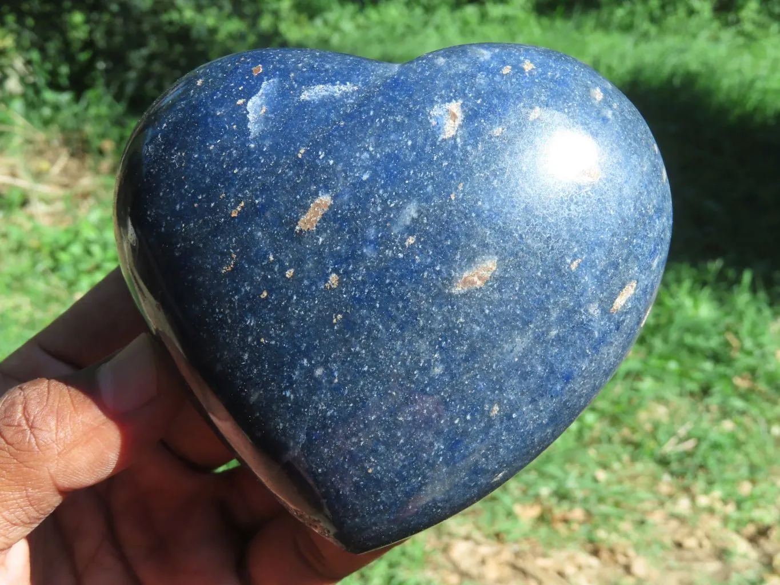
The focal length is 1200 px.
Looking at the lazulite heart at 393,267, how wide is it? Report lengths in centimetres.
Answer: 9.9 cm.
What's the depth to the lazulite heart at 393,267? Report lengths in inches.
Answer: 8.6 in.
